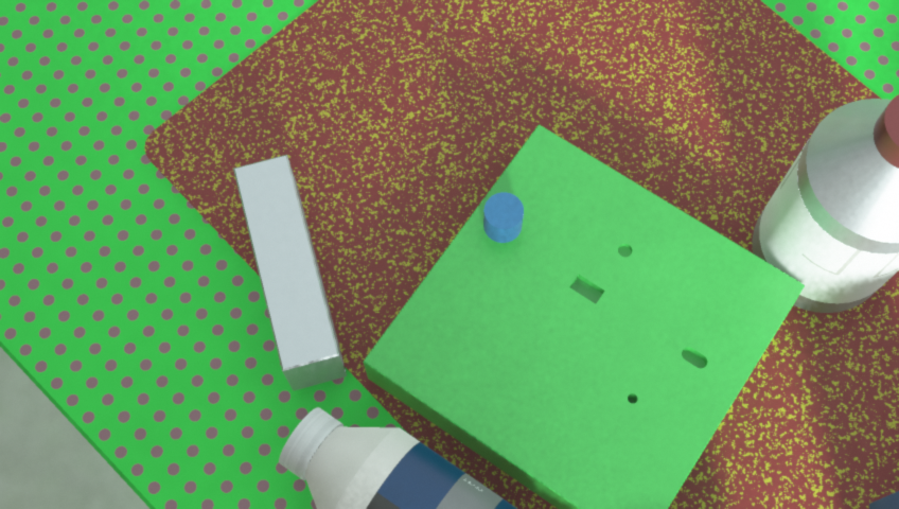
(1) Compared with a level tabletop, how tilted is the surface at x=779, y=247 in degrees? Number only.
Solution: 90
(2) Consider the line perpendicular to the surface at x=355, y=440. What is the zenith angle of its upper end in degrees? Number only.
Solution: 43
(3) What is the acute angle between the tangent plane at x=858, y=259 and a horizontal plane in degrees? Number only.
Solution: 90
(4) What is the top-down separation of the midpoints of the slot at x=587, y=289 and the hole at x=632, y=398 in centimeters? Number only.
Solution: 5
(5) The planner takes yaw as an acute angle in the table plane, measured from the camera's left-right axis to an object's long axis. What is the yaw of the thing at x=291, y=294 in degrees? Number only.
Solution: 74
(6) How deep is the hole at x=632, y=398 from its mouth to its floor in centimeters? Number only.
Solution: 1
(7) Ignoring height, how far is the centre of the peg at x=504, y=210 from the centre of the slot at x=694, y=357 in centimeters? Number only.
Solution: 11
